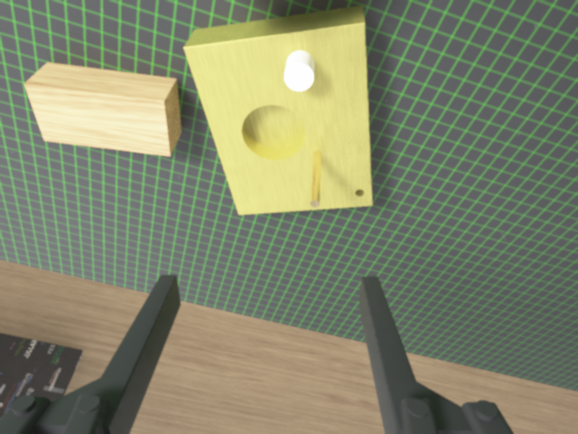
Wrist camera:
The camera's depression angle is 46°.
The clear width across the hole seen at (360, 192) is 7 millimetres.
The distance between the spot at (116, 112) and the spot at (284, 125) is 111 millimetres.
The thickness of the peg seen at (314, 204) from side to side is 6 millimetres.
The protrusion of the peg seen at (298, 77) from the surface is 17 millimetres.
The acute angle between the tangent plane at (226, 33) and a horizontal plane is 90°.
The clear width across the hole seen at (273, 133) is 43 millimetres.
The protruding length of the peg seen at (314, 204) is 51 millimetres.
